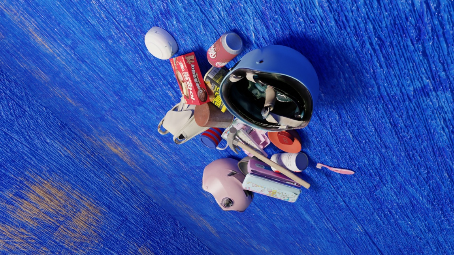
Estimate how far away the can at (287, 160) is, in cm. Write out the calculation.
Edges: (270, 159), (308, 158)
Actual size: about 13.2 cm
Size in pixels = sqrt((308 - 270)^2 + (159 - 158)^2) = 38 px
Focal length: about 360 px
Depth = focal length * actual size / size in pixels = 360 * 13.2 / 38 = 125.1 cm
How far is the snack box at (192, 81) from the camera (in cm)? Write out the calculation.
Edges: (181, 55), (198, 105)
Actual size: about 16.5 cm
Size in pixels = sqrt((198 - 181)^2 + (105 - 55)^2) = 53 px
Depth = focal length * actual size / size in pixels = 360 * 16.5 / 53 = 112.1 cm
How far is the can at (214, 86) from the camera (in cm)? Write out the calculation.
Edges: (224, 67), (222, 112)
Actual size: about 14.0 cm
Size in pixels = sqrt((224 - 222)^2 + (112 - 67)^2) = 45 px
Depth = focal length * actual size / size in pixels = 360 * 14.0 / 45 = 112.0 cm
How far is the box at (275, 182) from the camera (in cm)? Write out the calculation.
Edges: (245, 175), (301, 191)
Actual size: about 21.3 cm
Size in pixels = sqrt((301 - 245)^2 + (191 - 175)^2) = 58 px
Depth = focal length * actual size / size in pixels = 360 * 21.3 / 58 = 132.2 cm
